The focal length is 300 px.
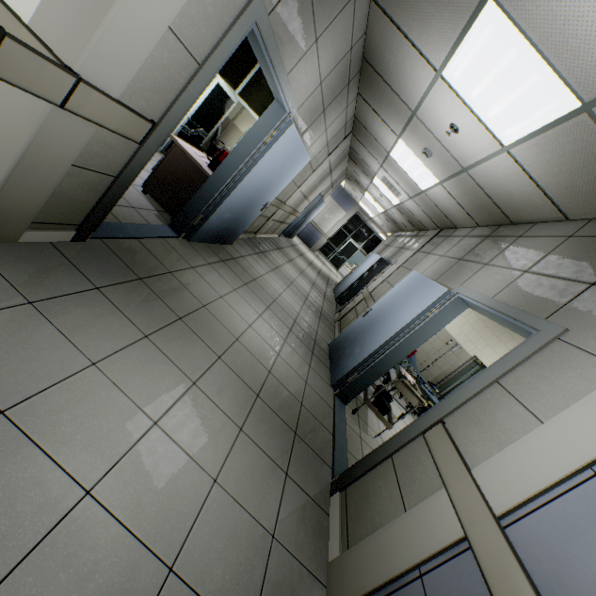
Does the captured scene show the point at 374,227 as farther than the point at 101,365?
Yes

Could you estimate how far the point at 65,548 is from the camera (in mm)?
1140

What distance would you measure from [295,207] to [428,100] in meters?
5.60

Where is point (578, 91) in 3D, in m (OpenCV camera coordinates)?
(1.87, -1.37, 2.00)

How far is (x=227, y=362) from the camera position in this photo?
110 inches

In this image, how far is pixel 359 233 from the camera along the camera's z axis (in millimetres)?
18695

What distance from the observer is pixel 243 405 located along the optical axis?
254 cm

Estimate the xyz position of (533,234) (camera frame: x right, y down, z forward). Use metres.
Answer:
(2.70, -0.72, 3.45)

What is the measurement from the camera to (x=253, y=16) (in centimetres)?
198

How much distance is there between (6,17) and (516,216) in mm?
4796

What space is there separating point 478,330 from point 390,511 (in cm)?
642

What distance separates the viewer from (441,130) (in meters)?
3.71

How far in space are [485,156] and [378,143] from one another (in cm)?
295

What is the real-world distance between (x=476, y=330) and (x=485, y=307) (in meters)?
4.87

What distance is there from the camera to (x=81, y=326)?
189 cm

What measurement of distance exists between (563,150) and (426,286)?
2165 mm

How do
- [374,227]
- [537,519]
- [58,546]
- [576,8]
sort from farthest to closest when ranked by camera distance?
1. [374,227]
2. [576,8]
3. [537,519]
4. [58,546]

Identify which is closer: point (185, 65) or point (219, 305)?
point (185, 65)

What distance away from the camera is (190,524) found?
1.54 meters

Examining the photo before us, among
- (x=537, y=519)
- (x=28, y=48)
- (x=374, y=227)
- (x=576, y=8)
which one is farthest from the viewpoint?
(x=374, y=227)

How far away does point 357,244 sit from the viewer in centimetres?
1881

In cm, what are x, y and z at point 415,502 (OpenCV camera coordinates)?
(74, 129, 191)
